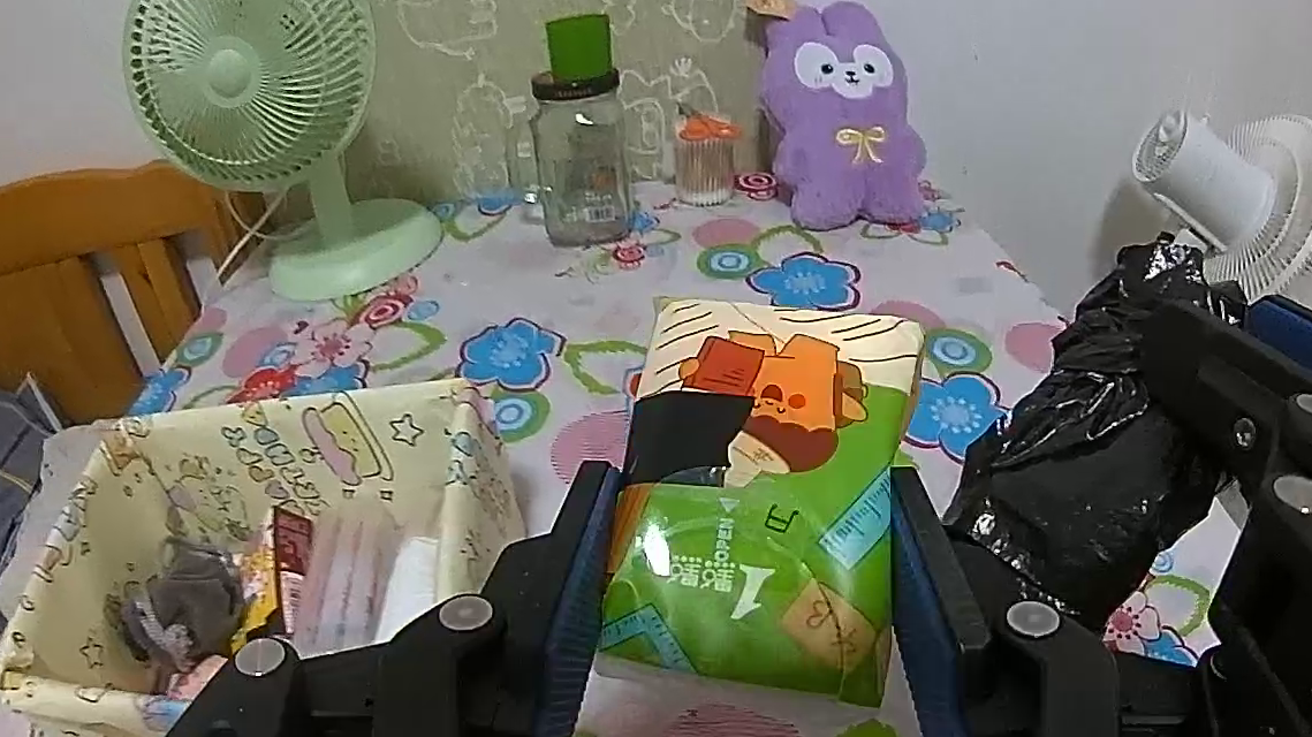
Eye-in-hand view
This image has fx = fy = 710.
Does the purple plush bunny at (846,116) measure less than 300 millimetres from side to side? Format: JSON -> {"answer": true}
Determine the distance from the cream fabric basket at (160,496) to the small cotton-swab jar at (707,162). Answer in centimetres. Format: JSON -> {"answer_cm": 50.0}
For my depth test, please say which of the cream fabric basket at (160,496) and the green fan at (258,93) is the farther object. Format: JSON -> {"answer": "green fan"}
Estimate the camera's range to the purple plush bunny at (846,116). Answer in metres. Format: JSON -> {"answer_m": 0.576}
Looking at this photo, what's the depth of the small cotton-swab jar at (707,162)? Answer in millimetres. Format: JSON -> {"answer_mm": 622}
